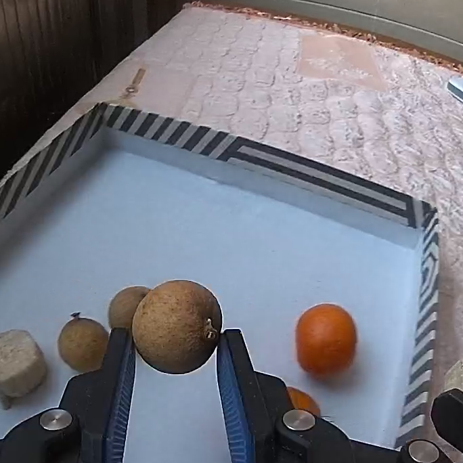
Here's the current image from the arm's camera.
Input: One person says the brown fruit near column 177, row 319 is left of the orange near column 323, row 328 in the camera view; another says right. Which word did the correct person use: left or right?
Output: left
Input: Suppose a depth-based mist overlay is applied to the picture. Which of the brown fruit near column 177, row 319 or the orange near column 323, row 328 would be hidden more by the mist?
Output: the orange
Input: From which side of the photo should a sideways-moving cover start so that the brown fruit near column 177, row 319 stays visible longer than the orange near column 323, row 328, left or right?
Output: right
